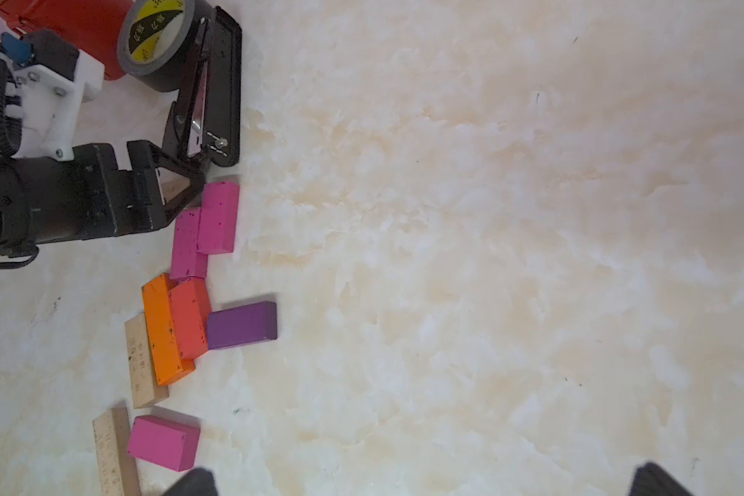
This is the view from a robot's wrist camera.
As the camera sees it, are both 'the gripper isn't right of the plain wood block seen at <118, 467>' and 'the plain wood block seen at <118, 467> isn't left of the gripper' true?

No.

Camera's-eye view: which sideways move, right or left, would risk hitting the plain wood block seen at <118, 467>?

Left.

